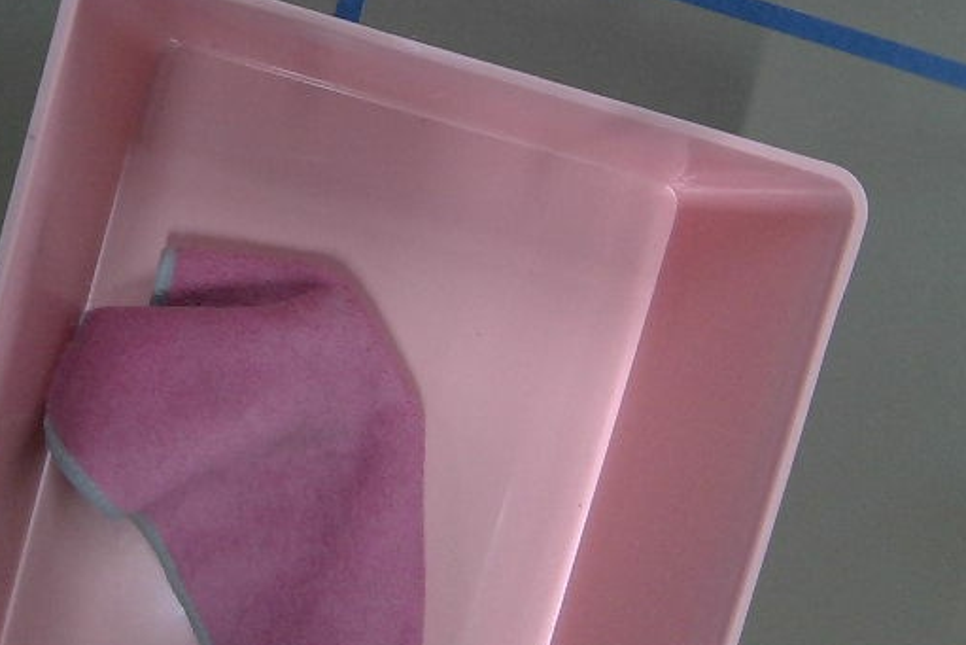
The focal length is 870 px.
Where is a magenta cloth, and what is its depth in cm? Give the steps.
Position in the image: (242, 417)
Opposite edges: (57, 460), (422, 460)
Span in pixels = 422 - 57 = 365 px
Physical span ≈ 13.7 cm
Depth = focal length * physical span / span in pixels = 870 * 13.7 / 365 = 32.7 cm
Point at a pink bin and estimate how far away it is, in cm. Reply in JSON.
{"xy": [603, 280], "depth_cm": 36.1}
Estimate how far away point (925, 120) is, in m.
0.374
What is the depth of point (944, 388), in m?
0.385
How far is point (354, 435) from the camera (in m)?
0.346
